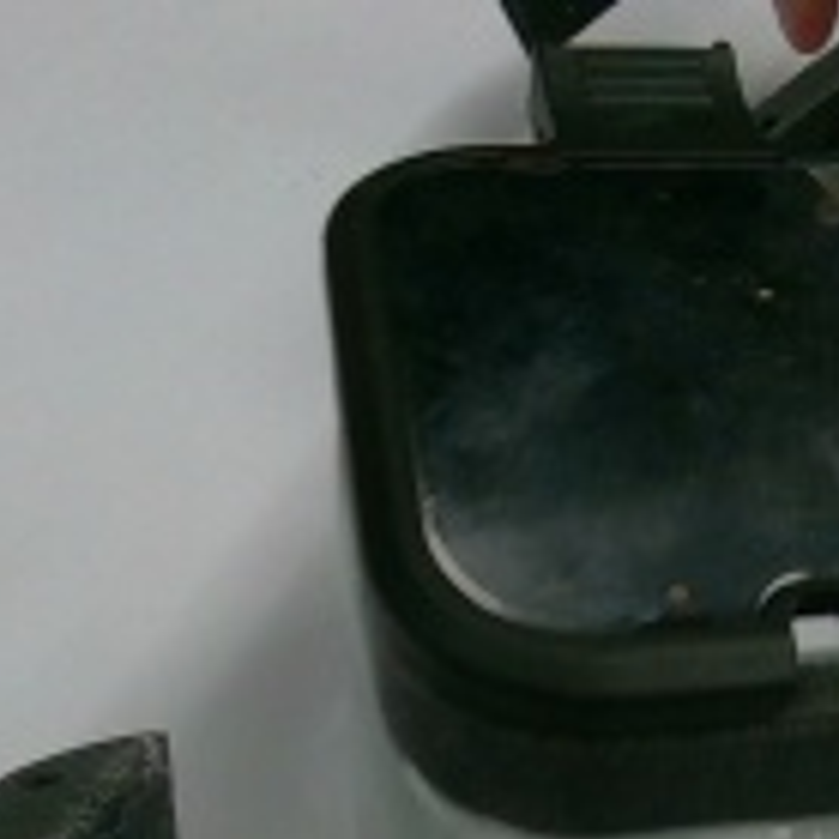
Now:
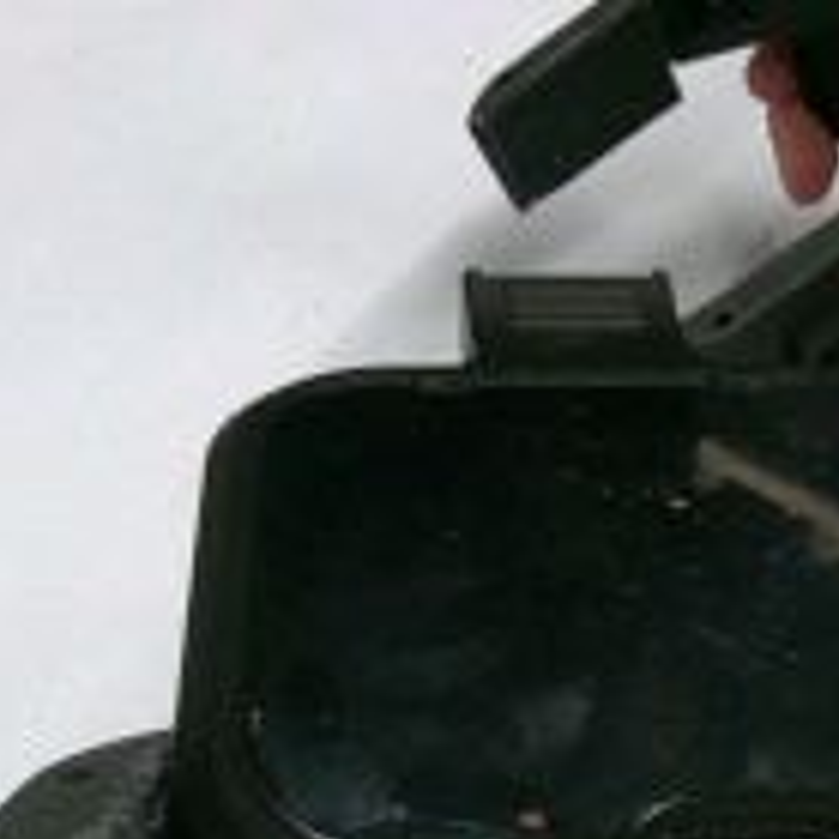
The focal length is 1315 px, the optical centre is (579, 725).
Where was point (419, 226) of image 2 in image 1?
[413, 95]
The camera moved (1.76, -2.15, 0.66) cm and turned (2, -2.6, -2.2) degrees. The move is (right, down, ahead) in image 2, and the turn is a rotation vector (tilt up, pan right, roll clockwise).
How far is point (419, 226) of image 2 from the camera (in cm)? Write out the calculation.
In image 1: (413, 95)
Lens distortion: small
Corrected for the turn = (413, 95) rotated by (-2, 2.6, 2.2) degrees = (498, 148)
Parallax in x = 498 - 419 = 79 px
Pixels from centre = 498 - 579 = -81 px
Depth = (focal length × move right - pixels from centre × move ahead) / parallax = (1315 × 1.76 - (-81) × 0.66) / 79 = (2314.4 - (-53.46)) / 79 = 2367.86 / 79 = 30.0 cm
